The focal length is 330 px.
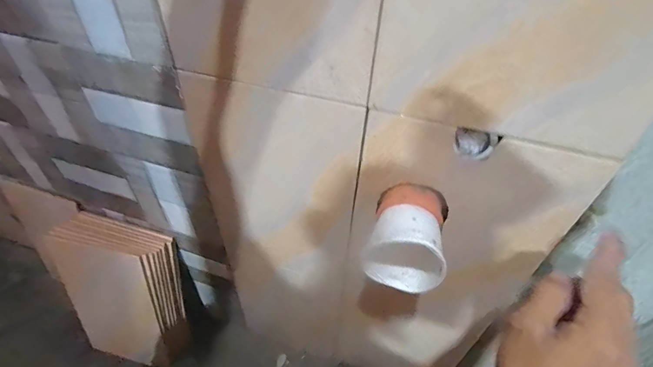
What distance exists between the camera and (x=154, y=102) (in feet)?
1.22

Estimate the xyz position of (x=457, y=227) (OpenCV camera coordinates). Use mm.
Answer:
(135, 45, 343)

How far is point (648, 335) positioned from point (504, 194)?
22.5 cm

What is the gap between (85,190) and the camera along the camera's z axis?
60.0 centimetres

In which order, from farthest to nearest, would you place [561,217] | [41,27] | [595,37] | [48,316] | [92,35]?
[48,316], [41,27], [92,35], [561,217], [595,37]

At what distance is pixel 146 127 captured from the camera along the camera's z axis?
405 mm

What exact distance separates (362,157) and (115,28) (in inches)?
10.68

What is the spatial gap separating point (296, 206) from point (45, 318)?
30.67 inches

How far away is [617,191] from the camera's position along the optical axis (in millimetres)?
279

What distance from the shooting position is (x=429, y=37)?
0.24 metres

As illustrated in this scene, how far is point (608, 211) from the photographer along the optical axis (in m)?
0.29

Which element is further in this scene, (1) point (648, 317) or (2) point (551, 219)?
(1) point (648, 317)

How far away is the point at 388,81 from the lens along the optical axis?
27.1 centimetres

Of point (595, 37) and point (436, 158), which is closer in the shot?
point (595, 37)

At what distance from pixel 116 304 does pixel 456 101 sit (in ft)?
2.30

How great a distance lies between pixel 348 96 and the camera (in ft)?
0.95

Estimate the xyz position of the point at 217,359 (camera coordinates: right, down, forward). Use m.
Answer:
(-0.221, 0.356, 0.675)

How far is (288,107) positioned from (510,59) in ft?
0.61

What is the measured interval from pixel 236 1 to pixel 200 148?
182 mm

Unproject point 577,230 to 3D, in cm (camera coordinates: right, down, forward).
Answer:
(23.4, 4.4, 31.0)

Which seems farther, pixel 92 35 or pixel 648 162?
pixel 92 35

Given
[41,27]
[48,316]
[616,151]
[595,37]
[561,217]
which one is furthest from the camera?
[48,316]

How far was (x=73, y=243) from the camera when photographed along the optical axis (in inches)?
22.33
